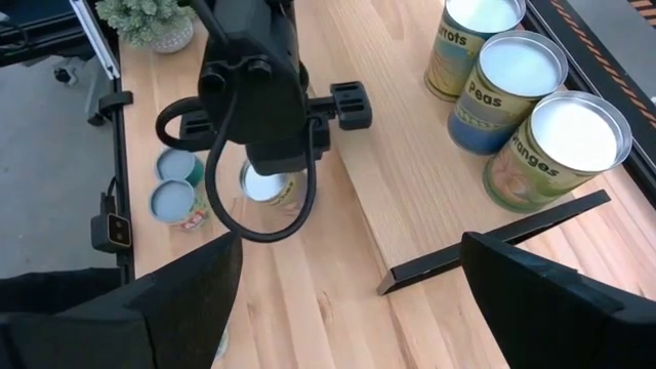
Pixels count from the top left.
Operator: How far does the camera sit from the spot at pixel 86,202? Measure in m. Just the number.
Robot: 1.426
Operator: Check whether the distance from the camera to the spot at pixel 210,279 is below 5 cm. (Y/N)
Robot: N
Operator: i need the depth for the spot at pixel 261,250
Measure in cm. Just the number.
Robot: 47.0
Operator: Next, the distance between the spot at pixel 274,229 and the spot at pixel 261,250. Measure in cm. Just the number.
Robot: 3.5
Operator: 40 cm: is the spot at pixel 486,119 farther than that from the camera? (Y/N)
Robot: N
